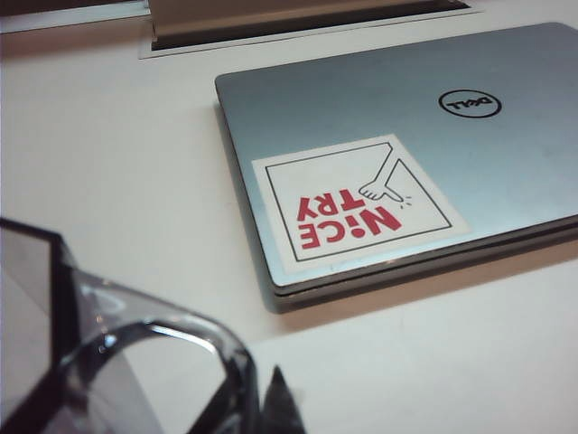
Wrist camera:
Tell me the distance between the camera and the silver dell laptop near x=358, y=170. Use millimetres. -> About 229 millimetres.
